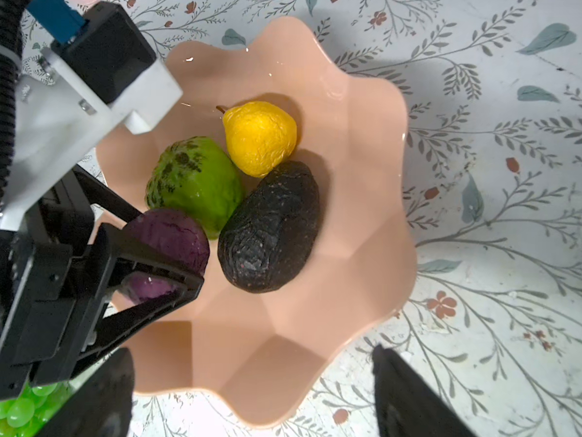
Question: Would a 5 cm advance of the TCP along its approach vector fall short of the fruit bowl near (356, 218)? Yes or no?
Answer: yes

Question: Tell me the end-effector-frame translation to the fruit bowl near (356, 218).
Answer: 2.7 in right / 1.2 in down / 4.7 in forward

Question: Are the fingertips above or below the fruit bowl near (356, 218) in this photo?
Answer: below

